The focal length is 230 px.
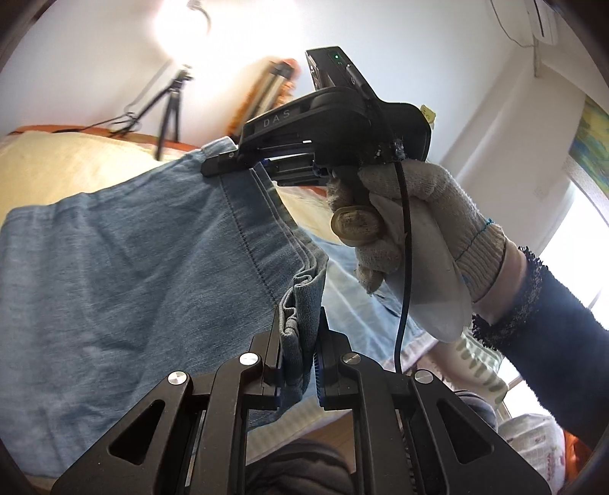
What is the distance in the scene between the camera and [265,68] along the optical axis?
471 millimetres

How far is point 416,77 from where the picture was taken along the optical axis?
65.6 centimetres

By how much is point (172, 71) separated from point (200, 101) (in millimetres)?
120

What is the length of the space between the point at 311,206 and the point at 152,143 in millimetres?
488

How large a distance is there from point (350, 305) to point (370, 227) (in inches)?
10.55

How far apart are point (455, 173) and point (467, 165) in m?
0.118

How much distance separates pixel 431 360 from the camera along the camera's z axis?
2.101 feet

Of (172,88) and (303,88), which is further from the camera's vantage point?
(303,88)

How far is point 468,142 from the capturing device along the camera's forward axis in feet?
3.377

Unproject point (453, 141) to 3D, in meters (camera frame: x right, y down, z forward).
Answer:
(0.880, -0.631, 1.053)

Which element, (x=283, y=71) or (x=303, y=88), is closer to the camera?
(x=283, y=71)

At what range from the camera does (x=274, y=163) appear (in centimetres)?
16.7

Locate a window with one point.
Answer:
(571,236)

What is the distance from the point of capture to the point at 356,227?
143 mm

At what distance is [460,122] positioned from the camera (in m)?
0.943

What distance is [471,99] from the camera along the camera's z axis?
828mm

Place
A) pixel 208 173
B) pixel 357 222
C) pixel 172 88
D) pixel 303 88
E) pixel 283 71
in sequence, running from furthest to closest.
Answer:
pixel 303 88, pixel 283 71, pixel 172 88, pixel 208 173, pixel 357 222

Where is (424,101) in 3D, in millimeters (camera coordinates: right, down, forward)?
(526, -642, 764)
